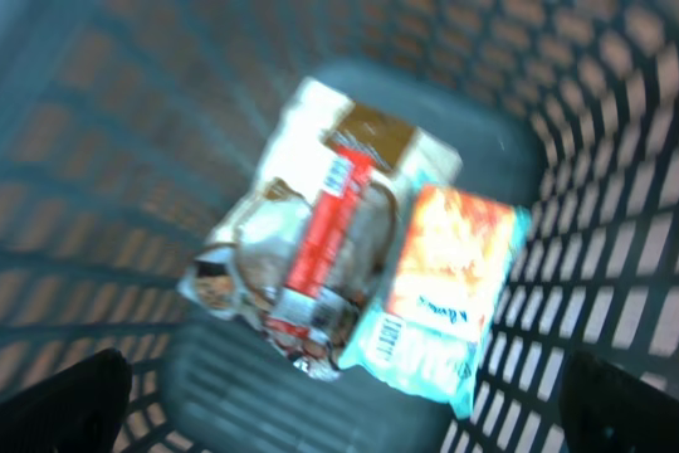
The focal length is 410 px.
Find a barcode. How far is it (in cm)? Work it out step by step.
Pixel: (337, 178)
Endpoints: (331, 194), (345, 159)
Size in pixels = sqrt((345 - 331)**2 + (194 - 159)**2) = 38 px
Real size ~ 3.2 cm
Depth = focal length * real size / size in pixels = 410 * 3.2 / 38 = 34.5 cm
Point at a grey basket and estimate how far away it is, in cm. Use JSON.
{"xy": [107, 106], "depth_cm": 19.1}
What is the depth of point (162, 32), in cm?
20.1
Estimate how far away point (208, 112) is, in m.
0.264
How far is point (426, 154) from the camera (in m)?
0.361
